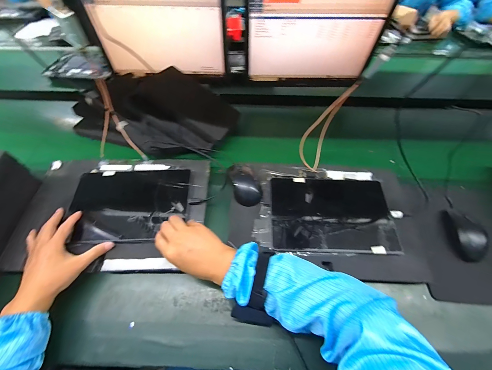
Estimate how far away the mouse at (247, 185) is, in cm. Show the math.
Edge pixels: (239, 164), (252, 206)
Physical size ≈ 10.1 cm
Apparent size = √((252 - 239)² + (206 - 164)²) = 44 px
Focal length ≈ 220 px
Distance from the camera = focal length × physical size / apparent size = 220 × 10.1 / 44 = 50.5 cm
